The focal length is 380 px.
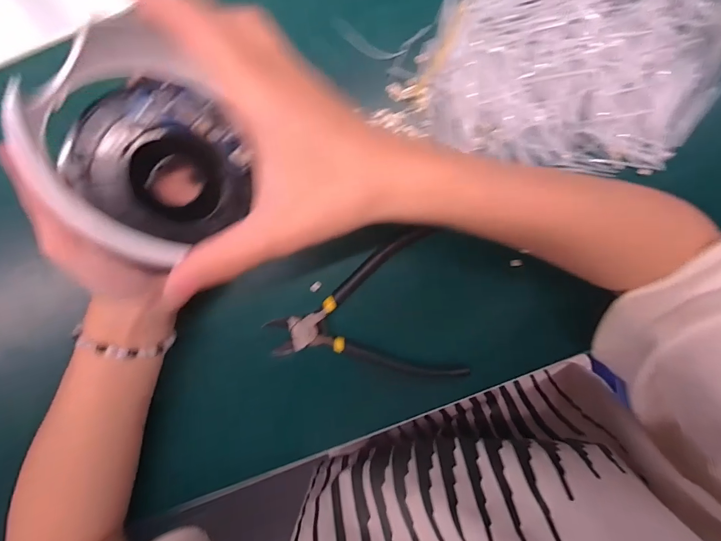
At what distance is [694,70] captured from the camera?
268mm

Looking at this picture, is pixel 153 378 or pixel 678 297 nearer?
pixel 678 297

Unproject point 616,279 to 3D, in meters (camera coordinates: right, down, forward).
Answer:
(0.152, 0.005, 0.227)

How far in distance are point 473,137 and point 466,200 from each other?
0.326 feet

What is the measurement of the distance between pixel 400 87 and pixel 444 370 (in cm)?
20.9

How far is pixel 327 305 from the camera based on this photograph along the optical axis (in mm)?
277

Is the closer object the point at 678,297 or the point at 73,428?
the point at 678,297

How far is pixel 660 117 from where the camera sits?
27.0cm

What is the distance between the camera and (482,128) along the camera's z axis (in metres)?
0.267

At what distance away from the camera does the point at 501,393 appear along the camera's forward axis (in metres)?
0.389

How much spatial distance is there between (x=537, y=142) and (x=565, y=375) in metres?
0.246

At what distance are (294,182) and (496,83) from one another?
0.187 metres

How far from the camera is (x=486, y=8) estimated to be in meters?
0.255

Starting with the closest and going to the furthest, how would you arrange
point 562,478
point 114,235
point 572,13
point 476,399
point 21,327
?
point 114,235 → point 562,478 → point 572,13 → point 476,399 → point 21,327

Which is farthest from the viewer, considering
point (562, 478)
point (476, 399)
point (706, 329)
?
point (476, 399)

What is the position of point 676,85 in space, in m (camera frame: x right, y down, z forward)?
(0.222, -0.130, 0.268)

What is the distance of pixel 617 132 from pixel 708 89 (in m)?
0.071

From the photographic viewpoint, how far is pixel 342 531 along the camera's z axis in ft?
0.826

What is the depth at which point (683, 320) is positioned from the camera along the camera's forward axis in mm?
198

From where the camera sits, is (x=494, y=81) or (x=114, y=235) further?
(x=494, y=81)

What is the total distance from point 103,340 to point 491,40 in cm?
31.3

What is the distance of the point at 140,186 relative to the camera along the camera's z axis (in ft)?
0.681

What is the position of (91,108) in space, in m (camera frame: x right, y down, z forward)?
(-0.145, -0.087, 0.205)
